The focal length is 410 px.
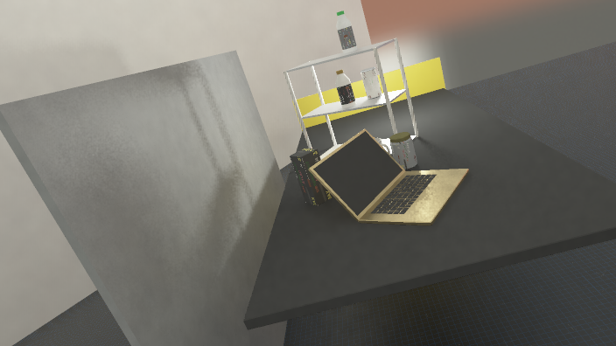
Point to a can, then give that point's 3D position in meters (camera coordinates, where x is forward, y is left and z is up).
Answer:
(371, 83), at (1.721, -0.269, 0.375)

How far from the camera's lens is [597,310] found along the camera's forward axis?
1.471 meters

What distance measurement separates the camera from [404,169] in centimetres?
146.0

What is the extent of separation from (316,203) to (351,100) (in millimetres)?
540

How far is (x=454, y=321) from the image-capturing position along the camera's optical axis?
1.670 m

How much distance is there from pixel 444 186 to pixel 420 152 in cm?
40.2

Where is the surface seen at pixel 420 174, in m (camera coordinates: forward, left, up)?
(1.358, -0.380, -0.004)

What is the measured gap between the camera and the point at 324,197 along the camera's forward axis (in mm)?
1426

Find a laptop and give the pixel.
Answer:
(384,184)

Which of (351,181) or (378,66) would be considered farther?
(378,66)

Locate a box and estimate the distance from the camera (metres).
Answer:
(306, 179), 1.396 metres

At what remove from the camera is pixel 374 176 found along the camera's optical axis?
1.333m

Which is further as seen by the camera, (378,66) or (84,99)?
(378,66)

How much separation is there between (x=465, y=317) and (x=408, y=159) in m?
0.761

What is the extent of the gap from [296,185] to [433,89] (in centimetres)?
135.2

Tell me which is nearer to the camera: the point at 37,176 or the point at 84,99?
the point at 37,176

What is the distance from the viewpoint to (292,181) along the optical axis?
175.6 centimetres

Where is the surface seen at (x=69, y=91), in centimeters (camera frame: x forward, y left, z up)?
(99.1, 53.8, 18.5)

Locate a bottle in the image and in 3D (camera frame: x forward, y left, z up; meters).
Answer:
(346,33), at (1.680, -0.158, 0.565)

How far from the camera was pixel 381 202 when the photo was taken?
1.248m

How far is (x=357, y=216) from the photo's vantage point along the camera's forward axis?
119.6cm
